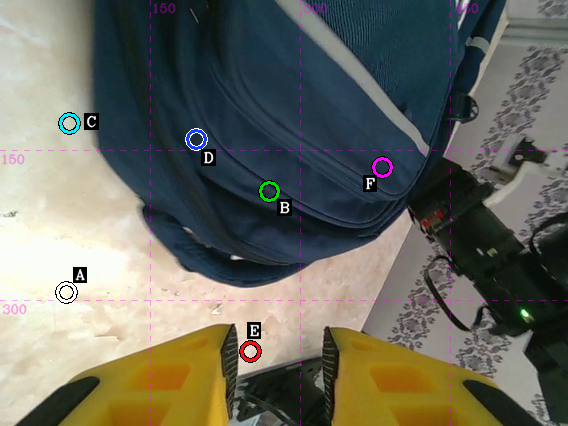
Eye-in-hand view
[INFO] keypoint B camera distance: 208 millimetres.
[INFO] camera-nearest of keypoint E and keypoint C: Keypoint C.
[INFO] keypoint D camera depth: 176 millimetres.
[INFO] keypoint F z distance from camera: 243 millimetres.
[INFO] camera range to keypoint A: 243 millimetres.
